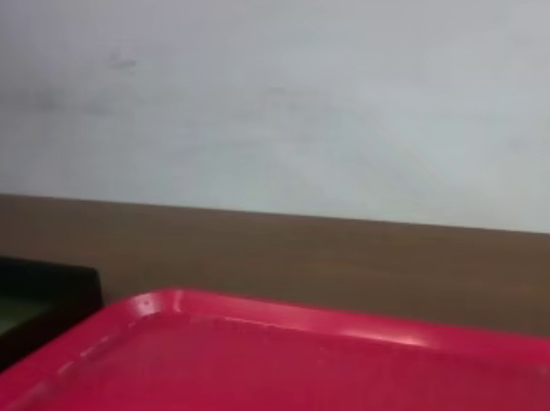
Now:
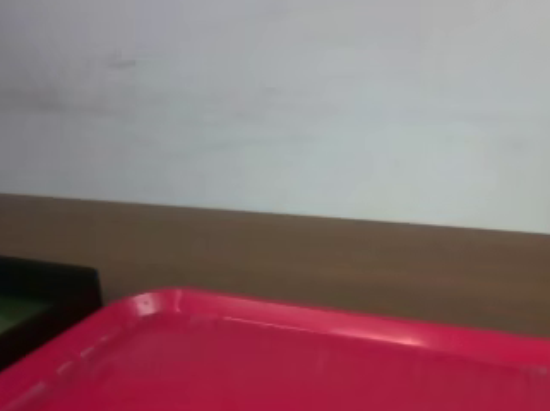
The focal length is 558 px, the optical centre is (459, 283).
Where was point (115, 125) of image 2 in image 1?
[115, 125]
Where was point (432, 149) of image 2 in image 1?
[432, 149]
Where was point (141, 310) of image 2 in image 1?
[142, 311]
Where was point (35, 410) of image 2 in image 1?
[36, 410]
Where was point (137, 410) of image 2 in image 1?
[139, 410]
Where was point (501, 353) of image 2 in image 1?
[501, 353]
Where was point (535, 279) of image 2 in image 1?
[535, 279]
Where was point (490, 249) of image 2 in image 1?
[491, 248]
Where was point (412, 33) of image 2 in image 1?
[412, 32]
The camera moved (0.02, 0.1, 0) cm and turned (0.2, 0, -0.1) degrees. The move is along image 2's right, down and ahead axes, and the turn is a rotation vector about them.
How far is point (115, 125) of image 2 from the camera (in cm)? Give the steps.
Match in image 1: (115, 125)
Lens distortion: small
With the camera's turn undone = (115, 125) rotated by (-0.2, 0, 0.1) degrees = (116, 127)
Disparity in y = 127 − 125 = 2 px, too small to triangulate
Depth ≈ 67.4 cm
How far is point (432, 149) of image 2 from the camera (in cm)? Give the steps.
Match in image 1: (432, 149)
Lens distortion: small
With the camera's turn undone = (432, 149) rotated by (-0.2, 0, 0.1) degrees = (432, 151)
Disparity in y = 151 − 149 = 2 px, too small to triangulate
Depth ≈ 60.9 cm
